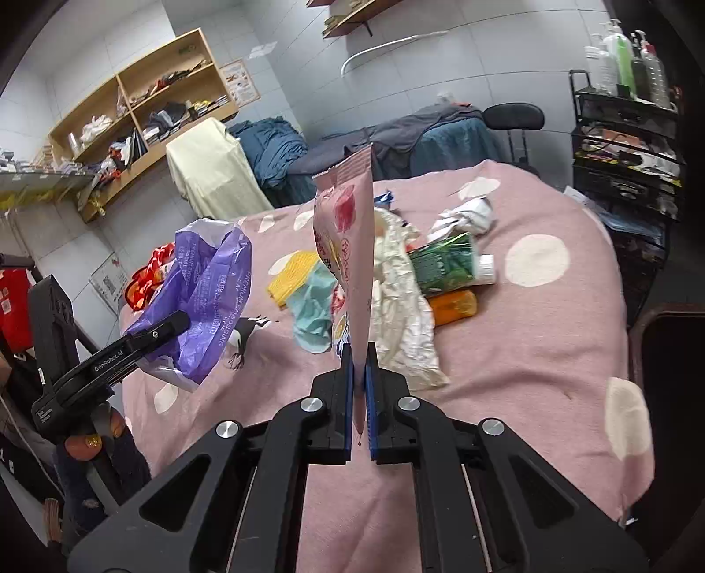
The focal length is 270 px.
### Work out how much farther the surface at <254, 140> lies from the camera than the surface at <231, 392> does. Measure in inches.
about 73.7 in

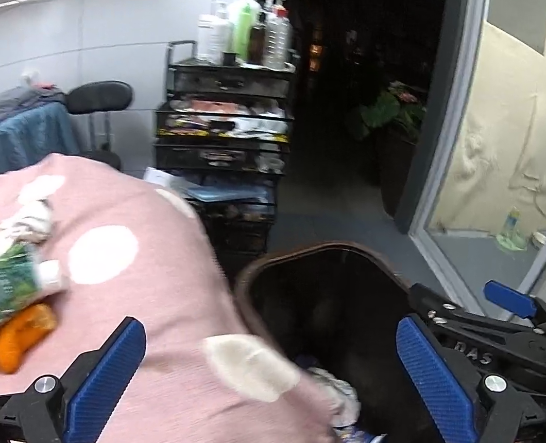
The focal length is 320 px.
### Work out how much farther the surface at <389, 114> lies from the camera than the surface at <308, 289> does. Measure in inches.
about 57.0 in

